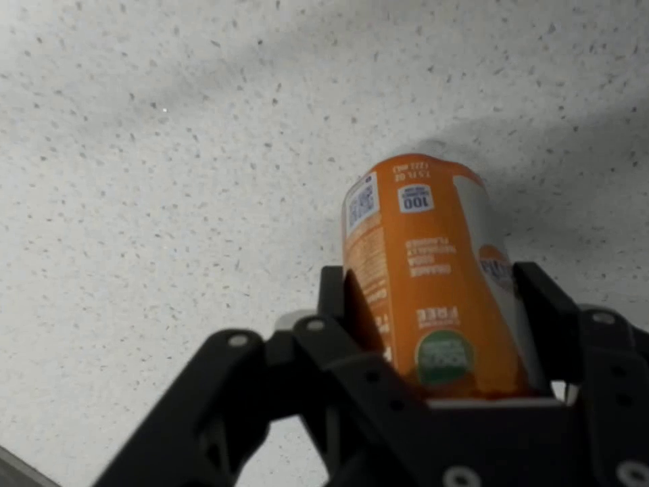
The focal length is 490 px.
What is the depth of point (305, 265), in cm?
25.2
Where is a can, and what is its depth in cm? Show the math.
Pixel: (425, 270)
Edges: (353, 307), (511, 263)
Size in the image = √((511 − 353)² + (307 − 263)²) = 164 px
Real size ≈ 5.1 cm
Depth = focal length × real size ÷ size in the image = 490 × 5.1 ÷ 164 = 15.2 cm
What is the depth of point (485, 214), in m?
0.162
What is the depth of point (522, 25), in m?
0.177
